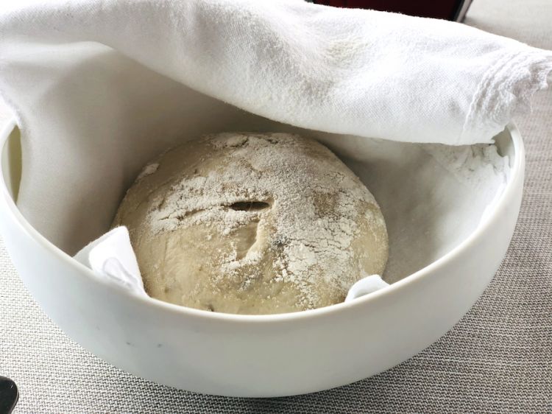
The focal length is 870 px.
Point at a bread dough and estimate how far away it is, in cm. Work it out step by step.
Pixel: (252, 225)
Endpoints: (115, 219), (385, 232)
Apparent span = √((385 - 115)² + (232 - 219)²) = 270 px
Actual span ≈ 15.0 cm
Depth = focal length × actual span / apparent span = 870 × 15.0 / 270 = 48.3 cm
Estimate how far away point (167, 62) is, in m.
0.49
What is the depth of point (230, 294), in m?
0.45
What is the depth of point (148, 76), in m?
0.54
